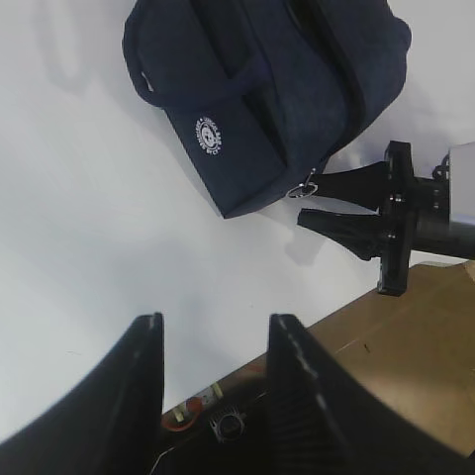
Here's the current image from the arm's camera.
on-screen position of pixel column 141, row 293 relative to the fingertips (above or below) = Above
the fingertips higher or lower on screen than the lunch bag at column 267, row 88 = Lower
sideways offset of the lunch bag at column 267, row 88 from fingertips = 3 centimetres to the right
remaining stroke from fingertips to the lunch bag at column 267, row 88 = 23 centimetres
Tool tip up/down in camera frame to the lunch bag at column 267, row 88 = Up
